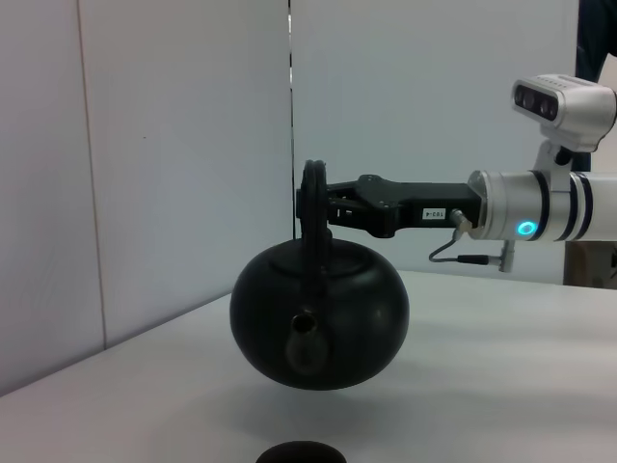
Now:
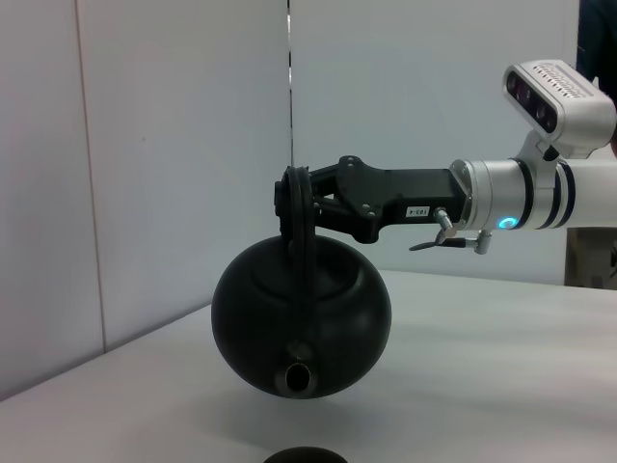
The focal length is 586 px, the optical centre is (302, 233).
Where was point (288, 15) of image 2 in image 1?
[289, 15]
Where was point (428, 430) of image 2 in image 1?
[437, 425]
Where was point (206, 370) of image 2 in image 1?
[210, 367]
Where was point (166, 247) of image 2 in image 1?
[168, 244]
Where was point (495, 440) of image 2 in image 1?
[504, 435]
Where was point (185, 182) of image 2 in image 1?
[187, 180]
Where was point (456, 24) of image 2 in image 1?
[458, 25]
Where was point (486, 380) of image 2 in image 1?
[492, 377]
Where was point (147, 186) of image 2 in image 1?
[149, 183]
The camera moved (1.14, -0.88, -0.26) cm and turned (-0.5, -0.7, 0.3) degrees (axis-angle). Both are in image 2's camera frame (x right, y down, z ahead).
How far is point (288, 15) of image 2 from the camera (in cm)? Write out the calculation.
In image 1: (289, 15)
Lens distortion: small
With the camera's turn undone = (289, 15) rotated by (0.5, 0.7, -0.3) degrees = (295, 9)
Disparity in x = 295 - 288 = 7 px, too small to triangulate
Estimated depth ≈ 92.9 cm
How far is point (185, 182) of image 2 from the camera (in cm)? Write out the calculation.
In image 1: (187, 180)
Lens distortion: small
With the camera's turn undone = (187, 180) rotated by (0.5, 0.7, -0.3) degrees = (194, 176)
Disparity in x = 194 - 185 = 9 px, too small to triangulate
Estimated depth ≈ 71.8 cm
